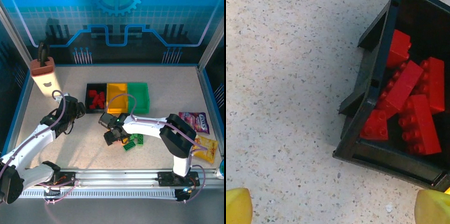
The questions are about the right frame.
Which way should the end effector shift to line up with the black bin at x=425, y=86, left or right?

right

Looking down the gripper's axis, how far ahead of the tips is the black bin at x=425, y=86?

7.7 in

